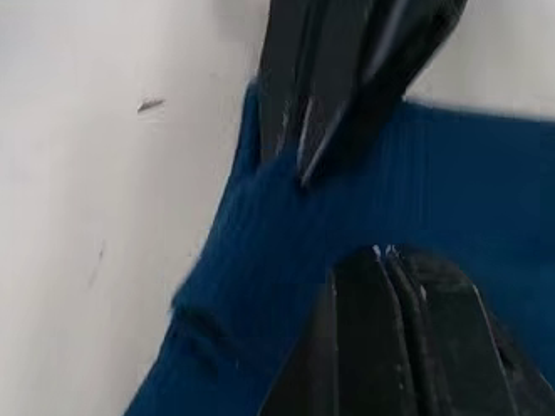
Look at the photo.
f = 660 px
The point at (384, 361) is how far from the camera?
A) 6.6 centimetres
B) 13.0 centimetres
A
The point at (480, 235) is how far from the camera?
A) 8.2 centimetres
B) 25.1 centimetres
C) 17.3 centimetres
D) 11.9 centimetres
D
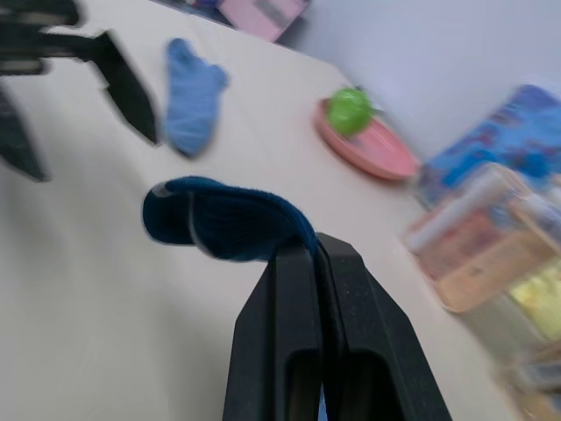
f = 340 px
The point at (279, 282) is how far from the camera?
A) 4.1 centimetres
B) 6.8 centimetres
B
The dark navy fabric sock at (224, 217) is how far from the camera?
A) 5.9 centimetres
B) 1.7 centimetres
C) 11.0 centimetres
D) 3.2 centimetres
C
